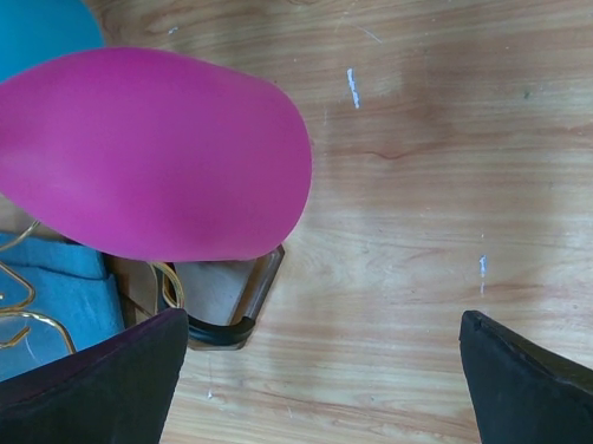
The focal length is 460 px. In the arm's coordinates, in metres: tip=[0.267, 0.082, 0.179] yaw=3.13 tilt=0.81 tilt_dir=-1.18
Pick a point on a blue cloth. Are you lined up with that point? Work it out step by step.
Blue cloth: at (76, 287)
Going straight down, the gripper lands at: (427, 260)
Error right in the picture ≈ -0.291 m
Error up in the picture ≈ -0.035 m
Picture right, in the arm's axes = (cos(yaw), sin(yaw)) = (cos(3.13), sin(3.13)) = (-1.000, 0.012)
Picture up, in the arm's axes = (-sin(yaw), cos(yaw)) = (-0.012, -1.000)
Move = error right × picture right + error up × picture up = -0.291 × (-1.000, 0.012) + (-0.035) × (-0.012, -1.000) = (0.291, 0.032) m
Goal = tip + move = (0.267, 0.082) + (0.291, 0.032) = (0.558, 0.114) m
Length of the move = √(0.291² + 0.032²) = 0.293 m
Lined up (within 0.02 m)? 0.293 ≥ 0.02, so no
